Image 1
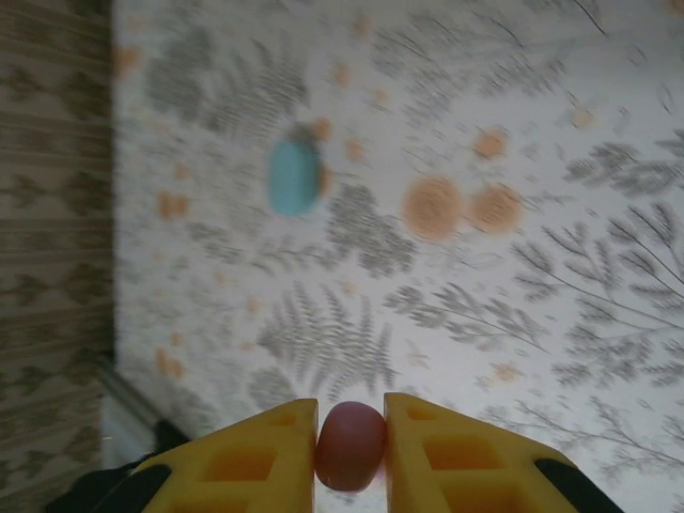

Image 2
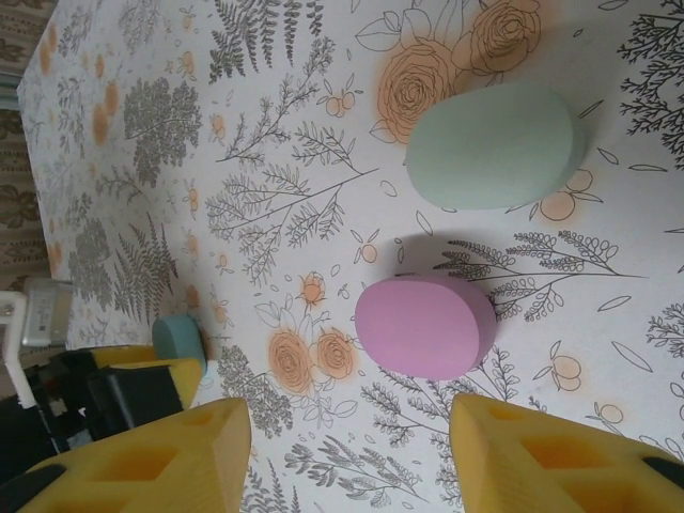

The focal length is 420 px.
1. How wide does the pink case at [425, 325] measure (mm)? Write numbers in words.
Forty-two millimetres.
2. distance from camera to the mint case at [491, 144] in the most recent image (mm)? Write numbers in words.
One hundred thirty-nine millimetres.
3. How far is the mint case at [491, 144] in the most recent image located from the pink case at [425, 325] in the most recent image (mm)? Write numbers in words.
Seventy-one millimetres.
